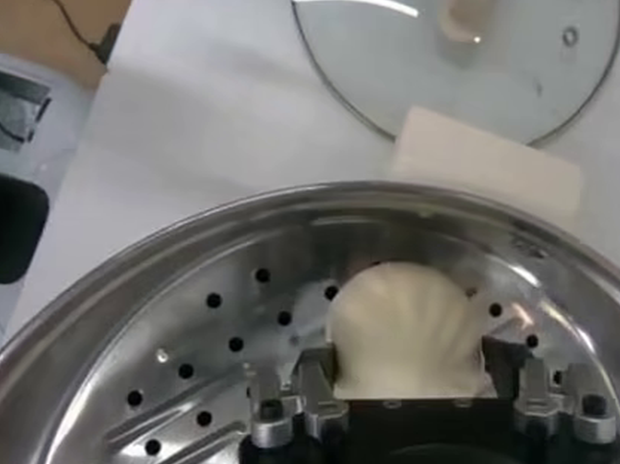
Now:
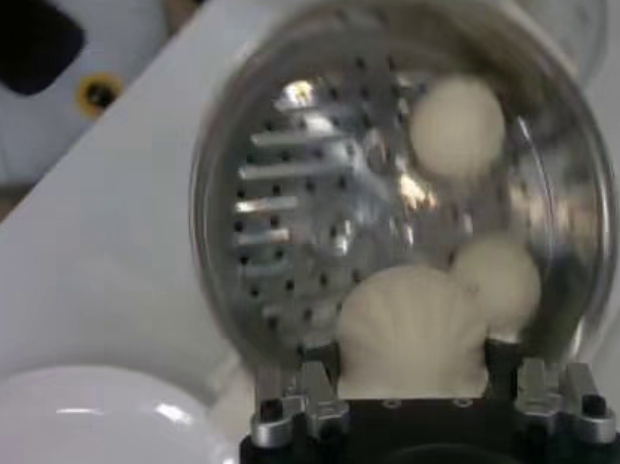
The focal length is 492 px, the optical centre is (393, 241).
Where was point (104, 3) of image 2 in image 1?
[51, 151]
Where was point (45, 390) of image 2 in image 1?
out of view
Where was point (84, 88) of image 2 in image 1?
hidden
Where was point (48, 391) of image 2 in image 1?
out of view
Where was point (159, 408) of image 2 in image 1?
out of view
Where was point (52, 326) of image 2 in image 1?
out of view
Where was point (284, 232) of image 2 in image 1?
out of view
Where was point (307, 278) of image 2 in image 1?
out of view
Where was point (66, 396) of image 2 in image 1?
out of view
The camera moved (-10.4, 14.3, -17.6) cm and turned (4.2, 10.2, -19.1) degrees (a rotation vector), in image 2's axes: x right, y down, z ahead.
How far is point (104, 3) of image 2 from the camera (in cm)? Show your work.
In image 1: (51, 151)
Lens distortion: small
Without the rotation = (51, 151) rotated by (-4.2, -10.2, 19.1) degrees = (-36, 41)
Parallax in x = -36 - 104 = -140 px
Pixels from centre = -36 - 393 = -429 px
Depth = (focal length * move right - pixels from centre * move ahead) / parallax = (492 * (-10.4) - (-429) * (-17.6)) / (-140) = (-5116.8 - 7550.4) / (-140) = -12667.2 / (-140) = 90.5 cm
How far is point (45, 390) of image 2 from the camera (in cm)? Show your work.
In image 1: out of view, so can't triangulate
Estimated depth ≈ 41.0 cm
